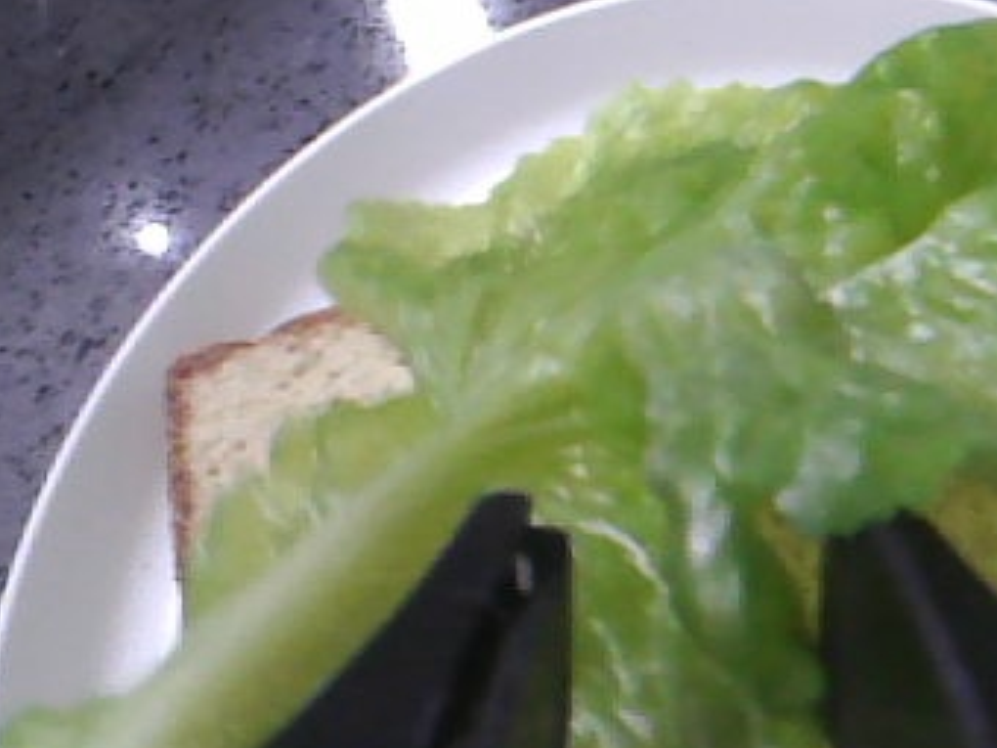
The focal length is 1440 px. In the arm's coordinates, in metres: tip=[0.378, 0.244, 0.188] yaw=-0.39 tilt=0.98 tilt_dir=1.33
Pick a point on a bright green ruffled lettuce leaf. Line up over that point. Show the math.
Bright green ruffled lettuce leaf: at (904, 288)
Spot straight below the gripper: (696, 591)
Offset right in the image: about 0.021 m
Offset up in the image: about 0.024 m
Image right, in the arm's axes = (cos(yaw), sin(yaw)) = (cos(-0.39), sin(-0.39)) = (0.925, -0.380)
Image up, in the arm's axes = (-sin(yaw), cos(yaw)) = (0.380, 0.925)
Move = offset right * image right + offset up * image up = 0.021 * (0.925, -0.380) + 0.024 * (0.380, 0.925) = (0.029, 0.014) m
Target = tip + move = (0.378, 0.244) + (0.029, 0.014) = (0.407, 0.258) m
Length of the move = sqrt(0.029^2 + 0.014^2) = 0.032 m
Lined up before the move (within 0.02 m)? 0.032 >= 0.02, so no
